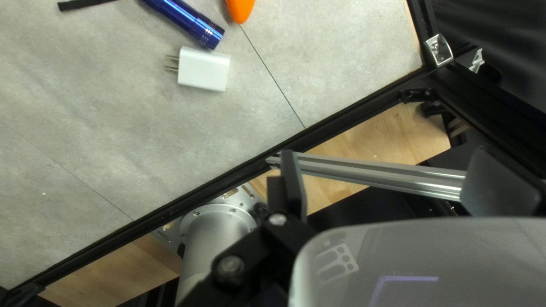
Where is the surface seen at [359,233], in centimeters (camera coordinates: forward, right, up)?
(8.0, 2.3, -2.0)

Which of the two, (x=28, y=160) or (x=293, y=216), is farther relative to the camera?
(x=28, y=160)

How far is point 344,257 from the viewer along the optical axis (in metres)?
0.074

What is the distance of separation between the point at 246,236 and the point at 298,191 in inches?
1.00

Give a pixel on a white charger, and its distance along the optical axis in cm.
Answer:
[204, 70], 32.5 cm

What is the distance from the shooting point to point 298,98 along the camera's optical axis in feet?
1.247

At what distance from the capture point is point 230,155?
1.382 ft

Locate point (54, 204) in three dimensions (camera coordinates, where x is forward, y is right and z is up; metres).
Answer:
(0.446, -0.316, -0.072)

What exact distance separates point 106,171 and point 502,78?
518 millimetres

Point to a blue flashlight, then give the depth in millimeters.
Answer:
[188,23], 304 millimeters

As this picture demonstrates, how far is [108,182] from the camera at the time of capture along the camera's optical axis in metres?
0.431

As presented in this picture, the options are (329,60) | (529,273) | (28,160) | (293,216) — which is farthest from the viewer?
(28,160)

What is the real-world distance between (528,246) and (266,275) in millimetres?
73

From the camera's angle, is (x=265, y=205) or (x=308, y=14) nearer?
(x=308, y=14)

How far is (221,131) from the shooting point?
1.307ft

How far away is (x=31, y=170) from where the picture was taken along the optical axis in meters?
0.411

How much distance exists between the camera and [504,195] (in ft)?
0.416

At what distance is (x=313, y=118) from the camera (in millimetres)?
397

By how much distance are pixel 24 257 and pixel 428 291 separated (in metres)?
0.638
